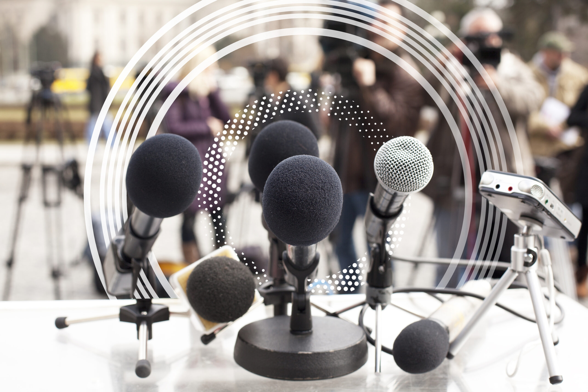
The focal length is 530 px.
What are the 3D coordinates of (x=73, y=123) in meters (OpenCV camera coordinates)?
(-2.08, -0.69, 4.97)

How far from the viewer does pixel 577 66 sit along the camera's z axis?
11.1ft

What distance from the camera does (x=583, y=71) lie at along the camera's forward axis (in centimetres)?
334

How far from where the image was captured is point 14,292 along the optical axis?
2.66 m

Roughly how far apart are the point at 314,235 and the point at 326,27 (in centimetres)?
52

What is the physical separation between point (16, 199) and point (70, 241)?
139 centimetres

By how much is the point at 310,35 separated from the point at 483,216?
1.66ft

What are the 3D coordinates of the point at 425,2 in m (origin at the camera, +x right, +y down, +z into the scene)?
(2.06, -3.04, 8.25)

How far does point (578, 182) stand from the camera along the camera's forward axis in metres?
2.62

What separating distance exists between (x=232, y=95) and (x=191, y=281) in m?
2.08

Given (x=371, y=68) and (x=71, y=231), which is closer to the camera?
(x=371, y=68)

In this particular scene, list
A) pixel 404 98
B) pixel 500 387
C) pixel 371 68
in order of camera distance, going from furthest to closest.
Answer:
pixel 371 68
pixel 404 98
pixel 500 387

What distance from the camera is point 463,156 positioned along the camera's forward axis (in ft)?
3.26

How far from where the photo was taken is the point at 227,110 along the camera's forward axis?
178 centimetres

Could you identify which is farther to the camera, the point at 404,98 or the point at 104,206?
the point at 404,98

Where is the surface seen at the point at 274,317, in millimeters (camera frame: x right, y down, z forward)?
(-31, 195, 844)

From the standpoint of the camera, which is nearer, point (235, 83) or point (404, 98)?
point (404, 98)

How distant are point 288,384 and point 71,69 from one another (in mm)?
5026

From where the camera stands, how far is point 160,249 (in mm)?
2811

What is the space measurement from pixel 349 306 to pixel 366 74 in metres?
0.64

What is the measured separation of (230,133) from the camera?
82cm

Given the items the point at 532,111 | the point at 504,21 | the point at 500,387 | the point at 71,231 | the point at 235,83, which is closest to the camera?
the point at 500,387

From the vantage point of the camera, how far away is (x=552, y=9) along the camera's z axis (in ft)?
28.0
